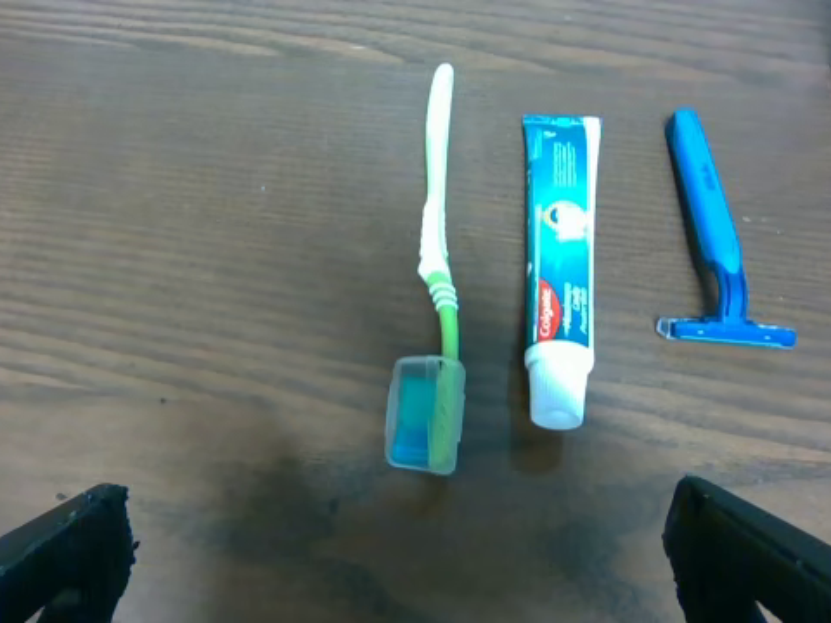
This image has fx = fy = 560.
1. If tape were laid horizontally from the left edge of the picture, which would it reach using less tape, the blue razor @ <708, 218> or the toothpaste tube @ <560, 260>?
the toothpaste tube
2. Tap the blue razor @ <708, 218> on its right side, camera view. Does the blue razor @ <708, 218> end up farther or closer, relative to the green-and-white toothbrush @ <437, 225>?
closer
